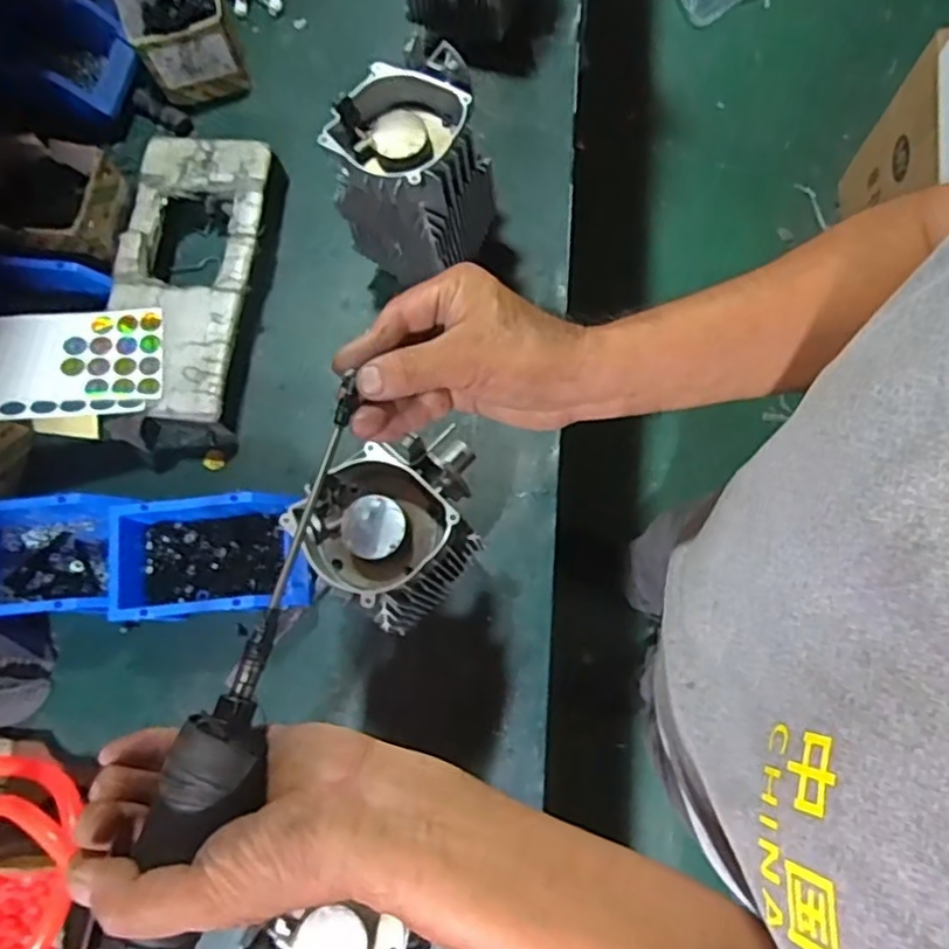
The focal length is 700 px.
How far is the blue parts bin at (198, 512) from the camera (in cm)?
71.4
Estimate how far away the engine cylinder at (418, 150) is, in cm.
73.3
